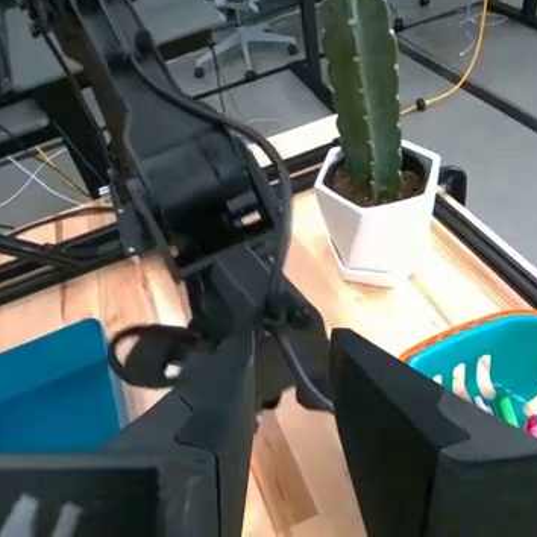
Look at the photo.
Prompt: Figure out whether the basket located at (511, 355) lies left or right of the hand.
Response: Right.

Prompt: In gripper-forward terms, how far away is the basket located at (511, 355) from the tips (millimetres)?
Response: 313 mm.

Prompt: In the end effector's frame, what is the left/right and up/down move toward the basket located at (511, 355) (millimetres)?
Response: 241 mm right; 191 mm down.

